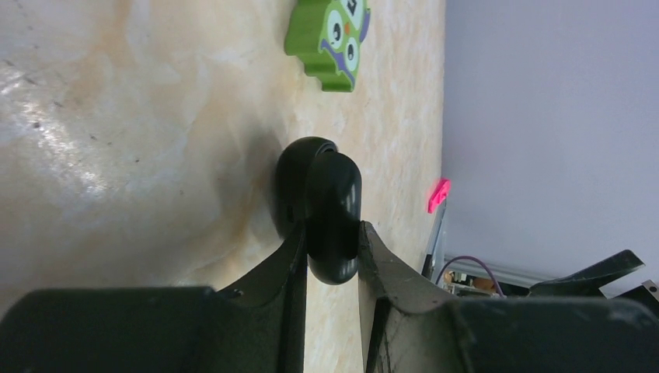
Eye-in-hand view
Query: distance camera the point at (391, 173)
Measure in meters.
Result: approximately 0.358 m
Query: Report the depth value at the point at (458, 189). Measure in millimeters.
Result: approximately 815 mm
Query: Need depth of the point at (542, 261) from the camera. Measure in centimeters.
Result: approximately 85.7 cm
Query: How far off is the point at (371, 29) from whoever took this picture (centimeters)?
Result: approximately 25.3 cm
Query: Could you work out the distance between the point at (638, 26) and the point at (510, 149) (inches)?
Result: approximately 10.7 in
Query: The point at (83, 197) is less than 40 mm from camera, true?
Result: no
